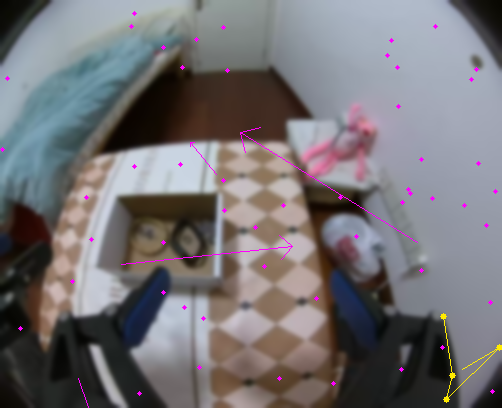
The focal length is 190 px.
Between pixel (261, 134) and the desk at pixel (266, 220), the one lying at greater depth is pixel (261, 134).
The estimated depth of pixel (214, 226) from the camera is thirty-one centimetres.
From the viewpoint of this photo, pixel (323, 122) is eighty-eight centimetres away.
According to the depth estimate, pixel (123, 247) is twenty-eight centimetres from the camera.
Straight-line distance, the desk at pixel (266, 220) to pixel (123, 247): twenty-six centimetres.
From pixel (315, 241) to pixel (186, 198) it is twenty-two centimetres.
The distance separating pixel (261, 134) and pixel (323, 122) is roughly forty-four centimetres.
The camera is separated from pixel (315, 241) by thirty-two centimetres.
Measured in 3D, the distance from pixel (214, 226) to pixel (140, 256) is fourteen centimetres.
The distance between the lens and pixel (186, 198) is twenty-seven centimetres.
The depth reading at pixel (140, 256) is twenty-eight centimetres.
